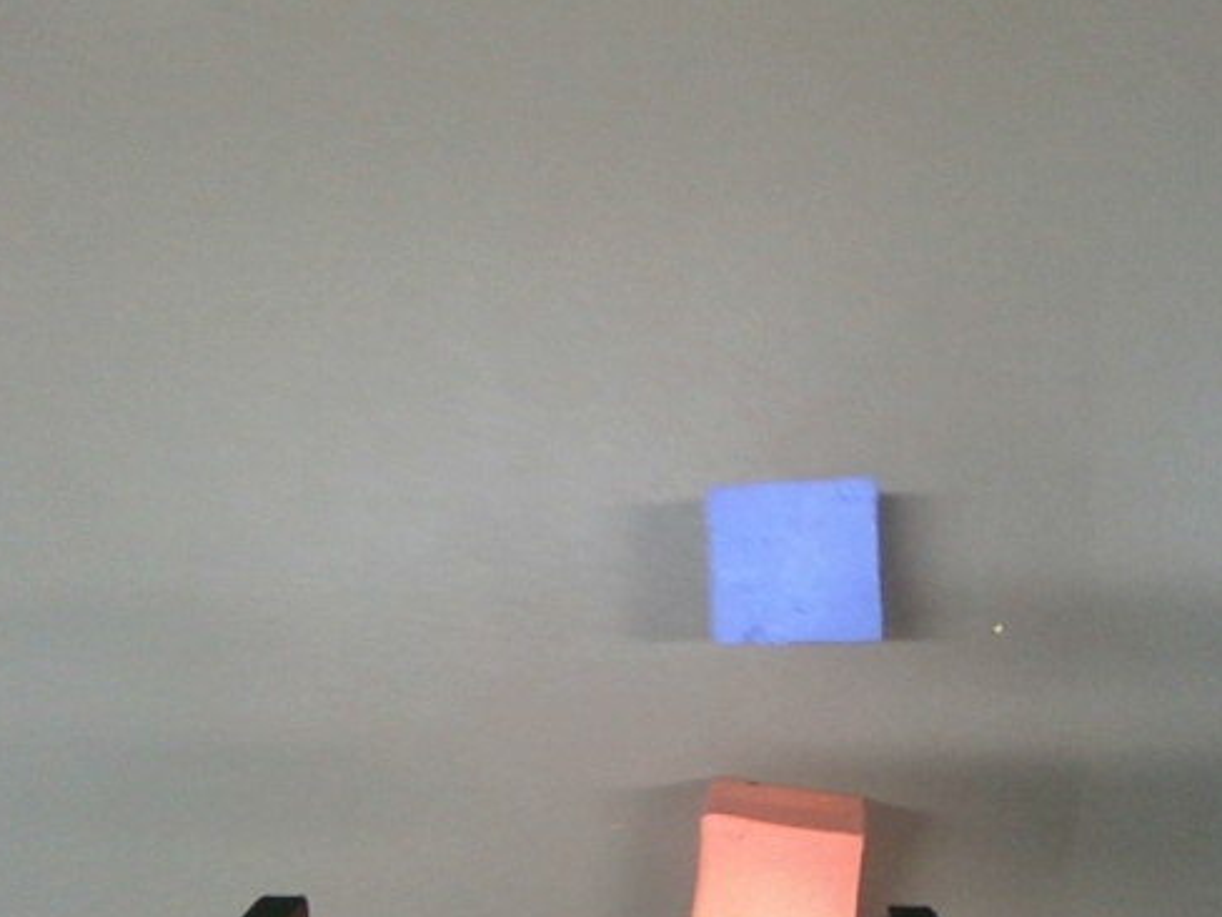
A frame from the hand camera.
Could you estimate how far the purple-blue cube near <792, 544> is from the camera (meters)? 0.355
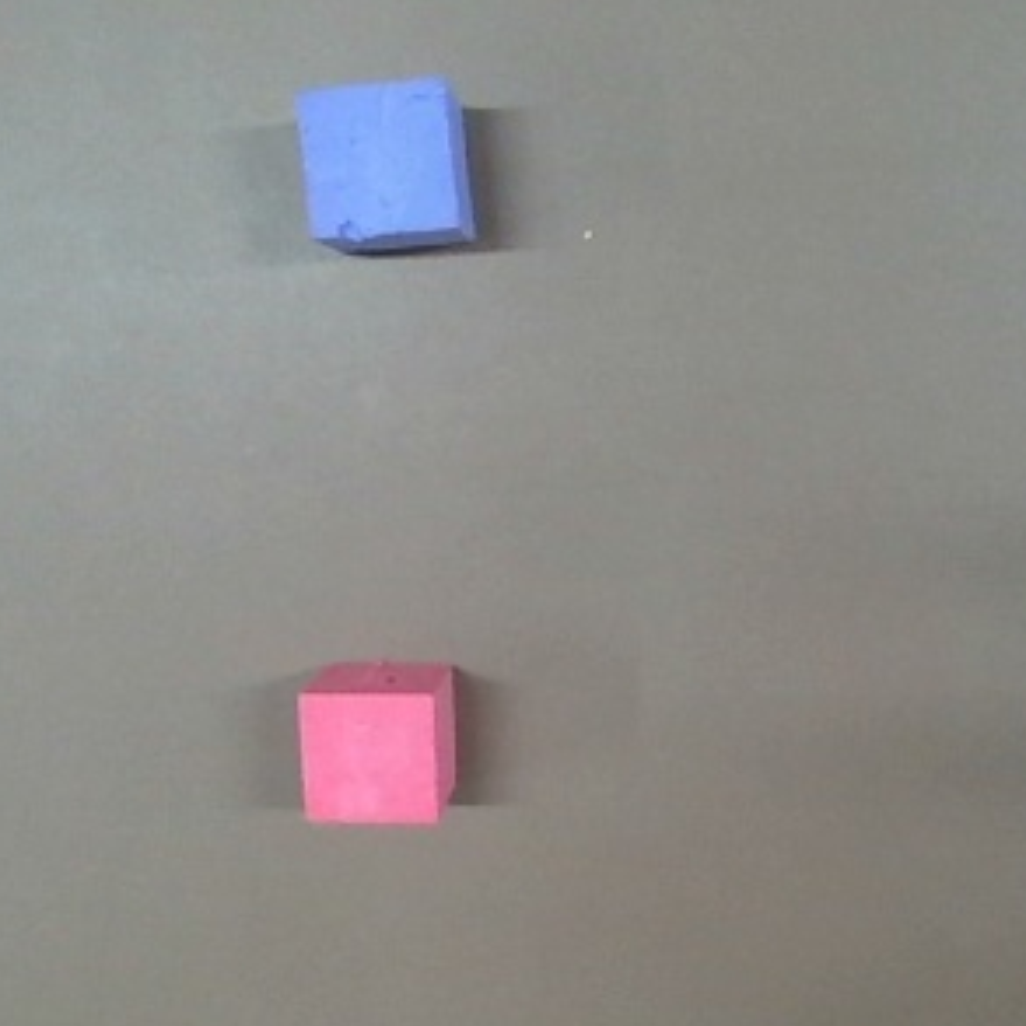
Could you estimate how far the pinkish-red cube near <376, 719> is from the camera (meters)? 0.591
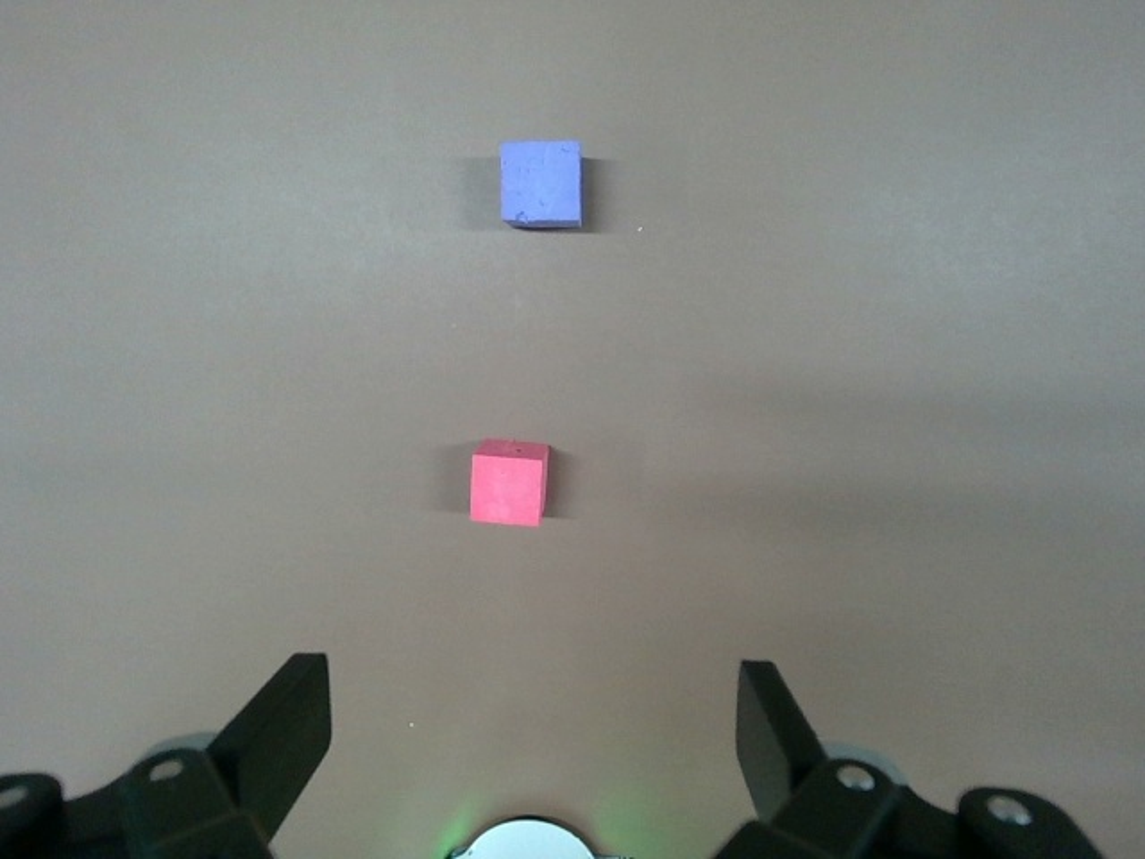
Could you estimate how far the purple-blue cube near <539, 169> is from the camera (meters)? 0.534
